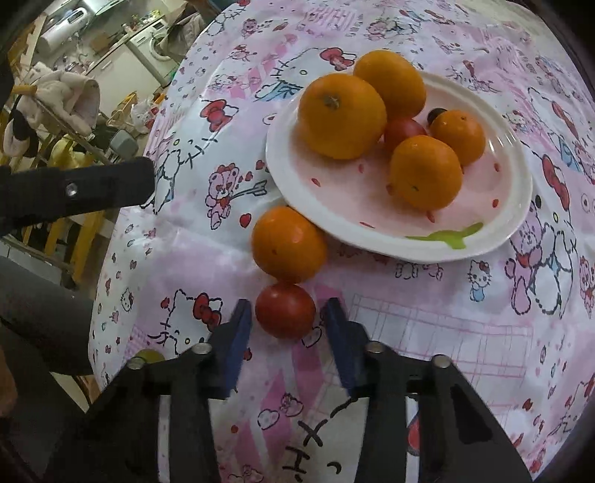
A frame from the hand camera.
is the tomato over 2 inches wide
No.
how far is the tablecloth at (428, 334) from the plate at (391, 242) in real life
About 2 inches.
